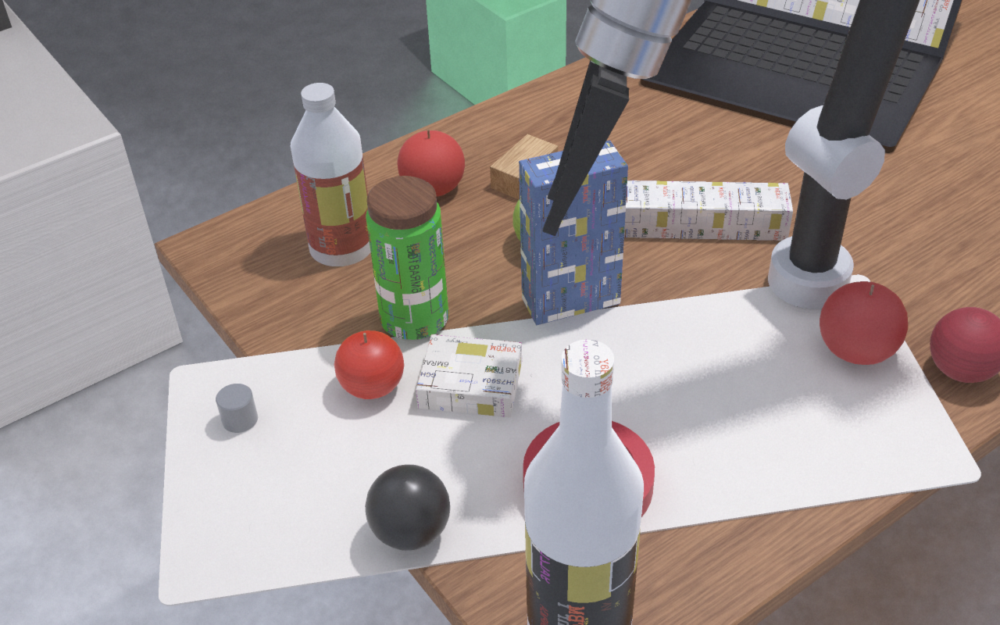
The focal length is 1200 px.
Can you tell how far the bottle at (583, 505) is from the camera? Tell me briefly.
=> Its depth is about 72.7 cm.
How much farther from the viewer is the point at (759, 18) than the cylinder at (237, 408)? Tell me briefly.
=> Approximately 47.9 cm.
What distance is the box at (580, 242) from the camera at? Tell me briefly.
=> The box at (580, 242) sits about 107.5 cm away.
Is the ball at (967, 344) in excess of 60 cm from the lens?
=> yes
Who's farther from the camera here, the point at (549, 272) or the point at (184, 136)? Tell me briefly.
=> The point at (184, 136) is further away.
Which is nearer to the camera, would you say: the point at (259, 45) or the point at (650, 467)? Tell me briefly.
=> Should be the point at (650, 467).
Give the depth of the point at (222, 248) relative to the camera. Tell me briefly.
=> It's about 122.8 cm away.
